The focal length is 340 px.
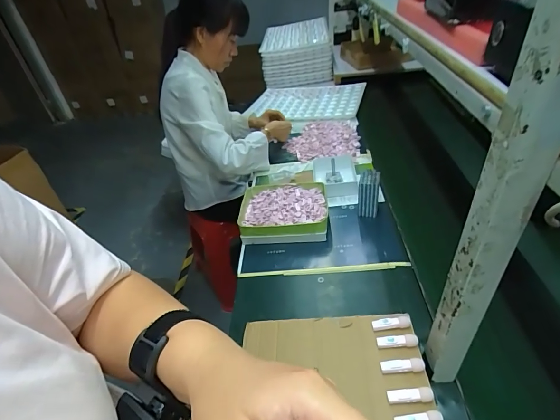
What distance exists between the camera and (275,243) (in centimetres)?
88.1

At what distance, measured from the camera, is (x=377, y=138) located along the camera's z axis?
1.565m

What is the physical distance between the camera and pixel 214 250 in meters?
1.471

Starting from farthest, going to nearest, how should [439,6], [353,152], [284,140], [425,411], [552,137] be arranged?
[284,140], [353,152], [439,6], [425,411], [552,137]

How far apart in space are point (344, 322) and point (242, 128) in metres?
1.013

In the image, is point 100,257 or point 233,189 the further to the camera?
point 233,189

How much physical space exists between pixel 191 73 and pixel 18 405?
41.10 inches

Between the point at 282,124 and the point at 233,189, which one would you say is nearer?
the point at 282,124

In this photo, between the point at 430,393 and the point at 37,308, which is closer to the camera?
the point at 37,308

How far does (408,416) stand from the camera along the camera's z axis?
0.465 metres

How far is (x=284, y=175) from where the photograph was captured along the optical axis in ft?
3.551

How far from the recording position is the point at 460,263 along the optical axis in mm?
413

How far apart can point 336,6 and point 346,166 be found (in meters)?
1.036

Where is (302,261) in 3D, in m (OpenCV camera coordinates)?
(0.055, 0.126, 0.824)

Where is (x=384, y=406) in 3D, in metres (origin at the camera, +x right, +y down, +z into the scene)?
(0.152, 0.285, 0.486)

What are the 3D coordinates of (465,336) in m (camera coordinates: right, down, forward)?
(0.261, 0.178, 0.473)

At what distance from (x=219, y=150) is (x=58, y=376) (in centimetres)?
91.1

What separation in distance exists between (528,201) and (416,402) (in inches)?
12.81

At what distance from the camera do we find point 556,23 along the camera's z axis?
0.779 feet

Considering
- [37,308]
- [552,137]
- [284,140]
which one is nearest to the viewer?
[37,308]

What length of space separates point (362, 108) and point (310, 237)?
0.871 m

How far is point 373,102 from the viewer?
146.1cm

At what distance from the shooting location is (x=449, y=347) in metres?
0.498
